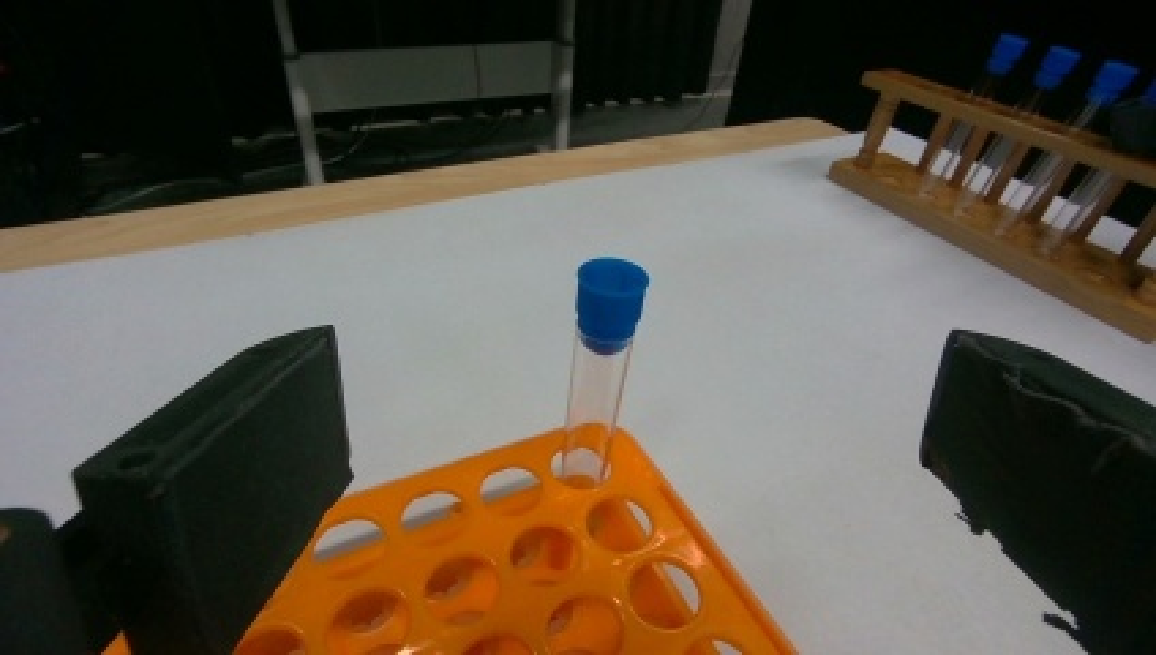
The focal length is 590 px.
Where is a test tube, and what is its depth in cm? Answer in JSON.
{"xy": [612, 279], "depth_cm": 13.9}
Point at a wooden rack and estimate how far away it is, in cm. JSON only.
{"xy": [1097, 279], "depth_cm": 36.6}
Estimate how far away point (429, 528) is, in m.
0.159
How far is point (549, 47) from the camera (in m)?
1.764
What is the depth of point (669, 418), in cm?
26.4
